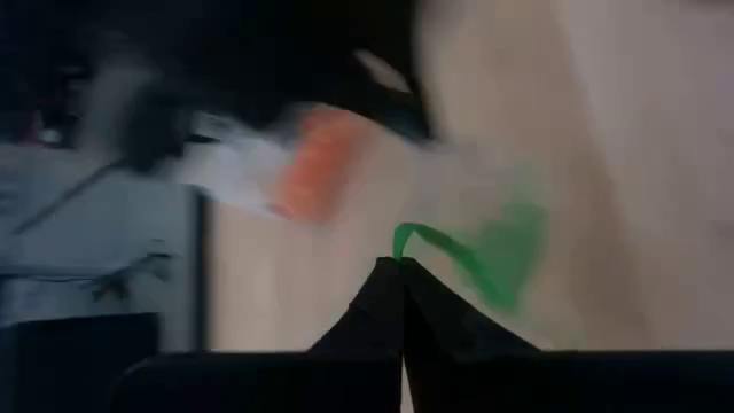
the depth at the spot at pixel 107,236? Answer in cm. Round it. Return JSON.
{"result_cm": 243}
the depth at the spot at pixel 586,192? Answer in cm. Round it. Return JSON.
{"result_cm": 26}
the depth at the spot at pixel 240,336? Answer in cm. Round it. Return JSON.
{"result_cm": 45}
the depth at the spot at pixel 684,232? Answer in cm. Round it. Return JSON.
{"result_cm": 23}
